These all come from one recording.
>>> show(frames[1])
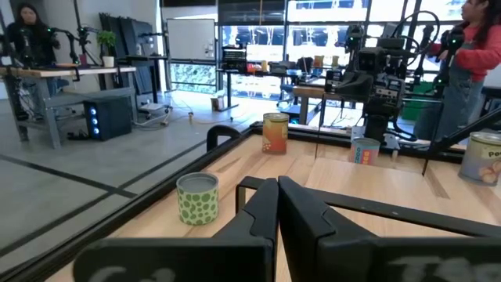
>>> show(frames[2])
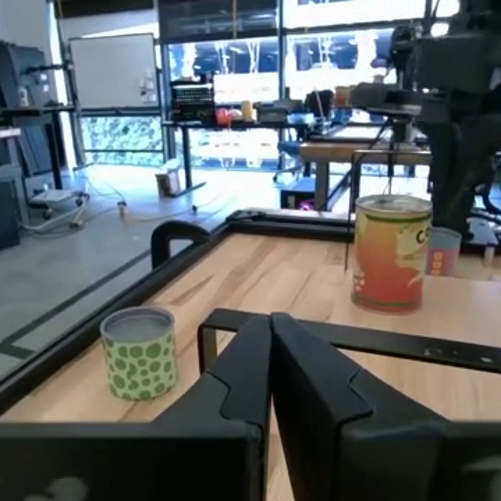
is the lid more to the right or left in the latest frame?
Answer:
left
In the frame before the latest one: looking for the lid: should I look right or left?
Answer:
right
